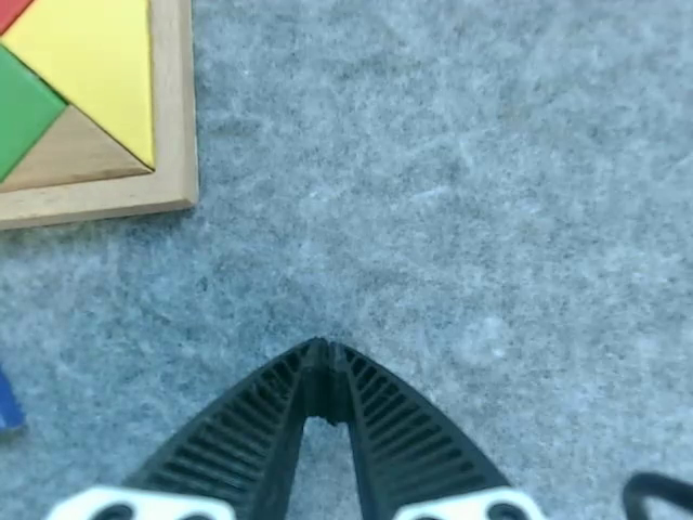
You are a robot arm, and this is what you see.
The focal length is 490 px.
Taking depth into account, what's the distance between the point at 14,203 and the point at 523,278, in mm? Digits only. 149
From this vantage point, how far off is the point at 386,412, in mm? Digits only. 99
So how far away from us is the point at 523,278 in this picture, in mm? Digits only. 135
